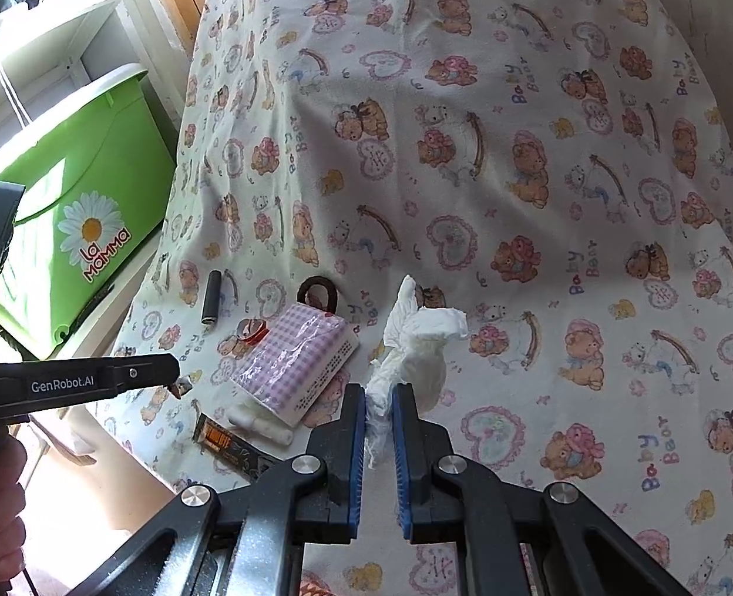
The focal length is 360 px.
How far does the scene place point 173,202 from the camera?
1.379ft

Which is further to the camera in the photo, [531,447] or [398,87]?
[398,87]

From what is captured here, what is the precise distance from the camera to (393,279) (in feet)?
0.805

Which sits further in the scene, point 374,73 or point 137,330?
point 137,330

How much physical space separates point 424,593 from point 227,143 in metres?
0.353

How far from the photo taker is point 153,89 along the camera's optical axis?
0.468 m

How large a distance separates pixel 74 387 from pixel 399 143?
0.717 ft

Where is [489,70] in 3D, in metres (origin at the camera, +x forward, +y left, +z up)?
(0.189, -0.078, 0.146)

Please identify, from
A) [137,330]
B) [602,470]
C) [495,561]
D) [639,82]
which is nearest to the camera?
[495,561]

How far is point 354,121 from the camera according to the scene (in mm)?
216

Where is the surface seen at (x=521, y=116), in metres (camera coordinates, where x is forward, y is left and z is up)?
(0.189, -0.095, 0.113)

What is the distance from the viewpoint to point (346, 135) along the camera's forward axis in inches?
8.82

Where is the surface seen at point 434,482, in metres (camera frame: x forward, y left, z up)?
(0.073, -0.015, -0.042)

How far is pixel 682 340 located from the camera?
153 millimetres

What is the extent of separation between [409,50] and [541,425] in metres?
0.243

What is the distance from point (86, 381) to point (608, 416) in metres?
0.240

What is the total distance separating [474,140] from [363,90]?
0.077 meters

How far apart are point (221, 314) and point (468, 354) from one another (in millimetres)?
226

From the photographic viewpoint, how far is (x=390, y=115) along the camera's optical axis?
20.5 cm

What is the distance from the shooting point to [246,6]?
26.8 cm

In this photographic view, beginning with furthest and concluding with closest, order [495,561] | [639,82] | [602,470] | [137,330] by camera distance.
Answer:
[137,330] → [639,82] → [602,470] → [495,561]

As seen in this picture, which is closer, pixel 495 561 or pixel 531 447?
pixel 495 561

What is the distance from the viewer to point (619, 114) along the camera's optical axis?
190 mm
